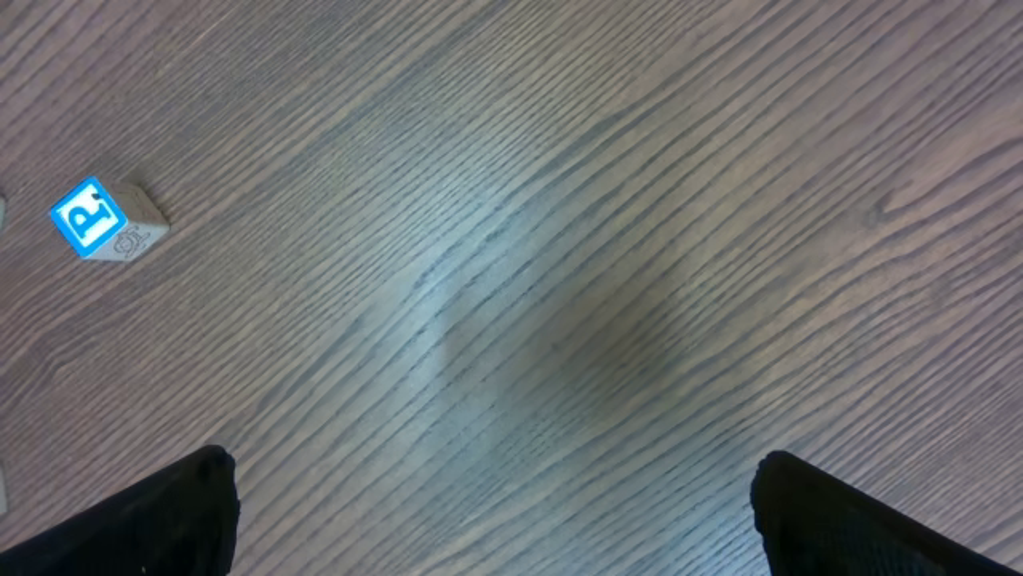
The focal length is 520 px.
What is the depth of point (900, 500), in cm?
25.9
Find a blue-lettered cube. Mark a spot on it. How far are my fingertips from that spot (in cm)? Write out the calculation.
Where the fingertips would meet: pixel (505, 476), depth ≈ 9.5 cm
Blue-lettered cube: pixel (107, 218), depth ≈ 24.9 cm
Ahead = object depth − fingertip depth = 24.9 − 9.5 = 15.4 cm
Right of the fingertips ≈ -19.3 cm
Down from the fingertips ≈ -6.8 cm
Total distance = √(ahead² + right² + down²) = √(15.4² + (-19.3)² + (-6.8)²) = 25.6 cm
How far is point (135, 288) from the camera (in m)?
0.279
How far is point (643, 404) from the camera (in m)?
0.265
